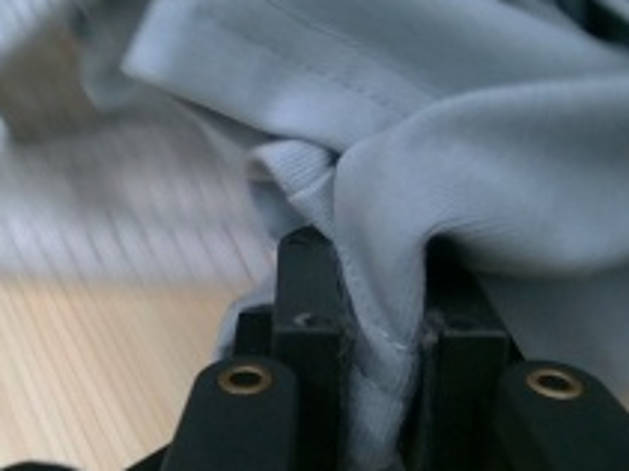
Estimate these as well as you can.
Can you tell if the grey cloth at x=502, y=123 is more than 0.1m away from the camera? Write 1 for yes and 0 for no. 0
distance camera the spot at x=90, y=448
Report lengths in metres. 0.13m
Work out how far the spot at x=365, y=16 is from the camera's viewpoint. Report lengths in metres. 0.09m
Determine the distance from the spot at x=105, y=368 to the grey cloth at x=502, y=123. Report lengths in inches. 4in
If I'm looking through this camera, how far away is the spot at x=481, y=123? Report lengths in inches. 3in
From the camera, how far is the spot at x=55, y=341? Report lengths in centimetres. 15cm
